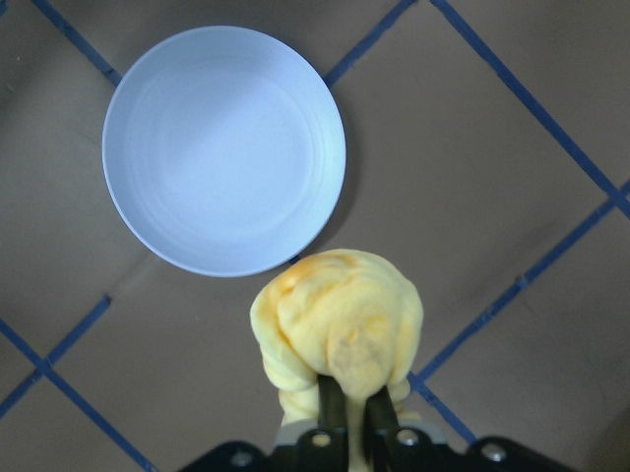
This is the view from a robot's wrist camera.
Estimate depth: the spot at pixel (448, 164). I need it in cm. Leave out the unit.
39.5

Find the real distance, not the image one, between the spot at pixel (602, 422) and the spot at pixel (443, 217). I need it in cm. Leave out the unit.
24.1

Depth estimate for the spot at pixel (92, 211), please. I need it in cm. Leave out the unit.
40.8

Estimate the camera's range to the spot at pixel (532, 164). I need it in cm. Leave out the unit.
39.3

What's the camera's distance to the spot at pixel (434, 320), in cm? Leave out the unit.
41.0

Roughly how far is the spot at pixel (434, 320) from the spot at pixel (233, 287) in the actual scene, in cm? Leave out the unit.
18.3

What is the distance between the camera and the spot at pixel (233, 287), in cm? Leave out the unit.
41.3

